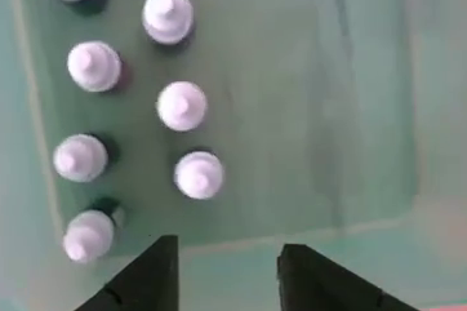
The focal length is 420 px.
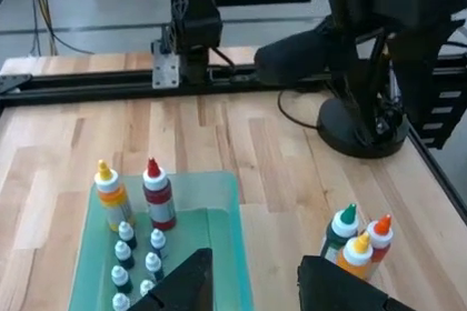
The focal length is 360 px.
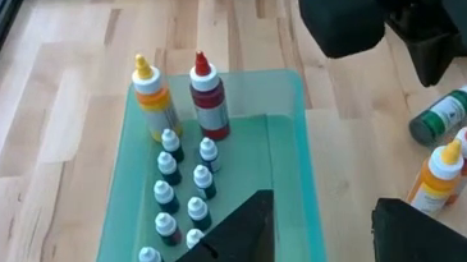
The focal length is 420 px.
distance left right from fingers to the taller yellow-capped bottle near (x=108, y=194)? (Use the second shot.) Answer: 15.5 cm left
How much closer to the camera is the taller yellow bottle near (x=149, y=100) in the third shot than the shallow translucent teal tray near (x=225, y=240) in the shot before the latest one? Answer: 6.7 cm
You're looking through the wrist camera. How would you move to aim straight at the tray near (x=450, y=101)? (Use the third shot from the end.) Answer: 10.4 cm right, 2.7 cm up
